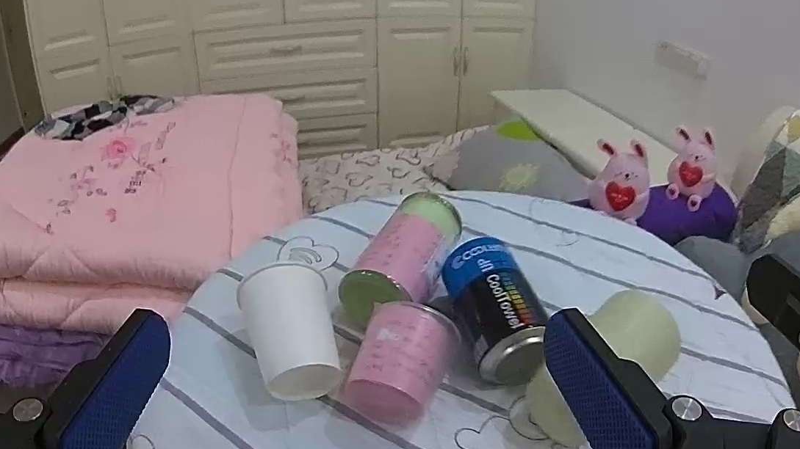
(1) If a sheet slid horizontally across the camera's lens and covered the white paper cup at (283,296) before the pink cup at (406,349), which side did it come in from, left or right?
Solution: left
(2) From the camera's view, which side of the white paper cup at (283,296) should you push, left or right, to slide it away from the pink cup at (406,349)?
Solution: right
